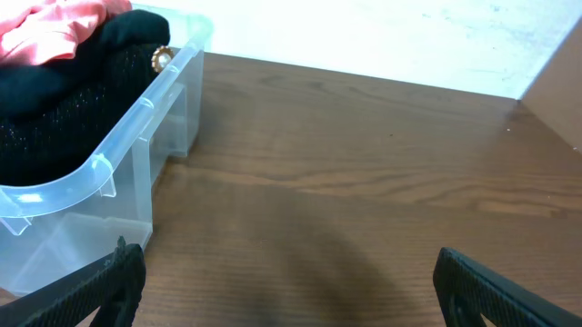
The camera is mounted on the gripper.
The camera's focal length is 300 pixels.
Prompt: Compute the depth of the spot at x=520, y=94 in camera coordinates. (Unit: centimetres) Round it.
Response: 64 cm.

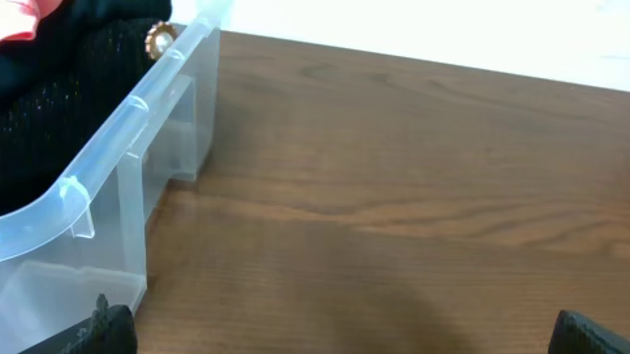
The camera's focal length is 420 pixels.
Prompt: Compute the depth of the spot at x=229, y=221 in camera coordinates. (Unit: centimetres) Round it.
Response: 32 cm.

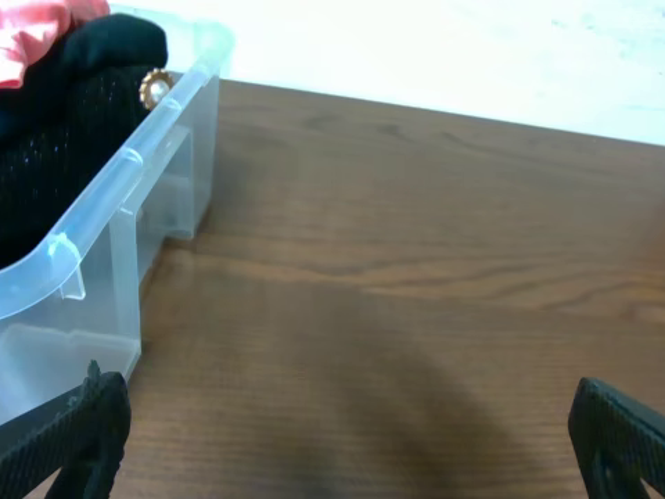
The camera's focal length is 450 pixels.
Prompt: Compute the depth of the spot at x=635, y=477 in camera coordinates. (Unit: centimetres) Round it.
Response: 8 cm.

